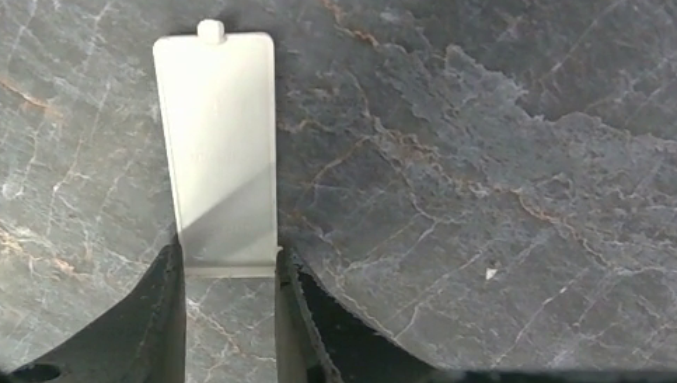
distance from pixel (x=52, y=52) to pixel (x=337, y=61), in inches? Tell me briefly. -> The distance is about 2 in.
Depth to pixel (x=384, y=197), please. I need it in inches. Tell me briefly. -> Roughly 6 in from the viewpoint.
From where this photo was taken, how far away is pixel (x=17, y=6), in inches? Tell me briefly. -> Looks like 4 in.
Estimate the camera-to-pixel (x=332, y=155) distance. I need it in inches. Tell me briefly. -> Roughly 5 in from the viewpoint.
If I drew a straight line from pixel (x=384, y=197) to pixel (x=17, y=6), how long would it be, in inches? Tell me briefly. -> roughly 4 in
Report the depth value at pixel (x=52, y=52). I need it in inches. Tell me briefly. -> 5 in.
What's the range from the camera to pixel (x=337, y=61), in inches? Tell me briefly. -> The camera is 5 in from pixel (x=337, y=61).
